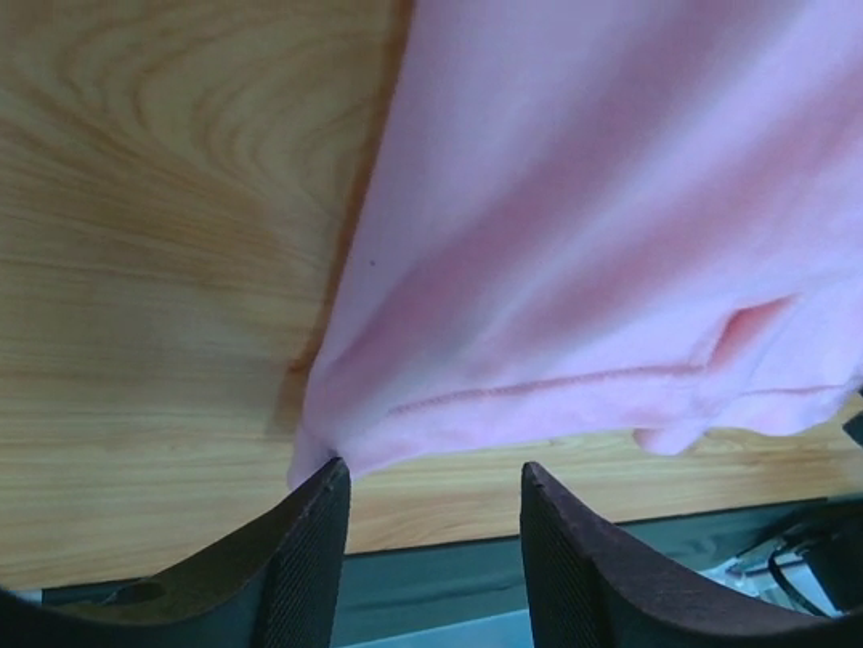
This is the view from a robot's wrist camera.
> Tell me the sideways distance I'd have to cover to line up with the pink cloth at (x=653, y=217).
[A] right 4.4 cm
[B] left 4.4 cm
A
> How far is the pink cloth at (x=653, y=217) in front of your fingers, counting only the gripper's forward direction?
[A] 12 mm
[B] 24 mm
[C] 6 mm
B
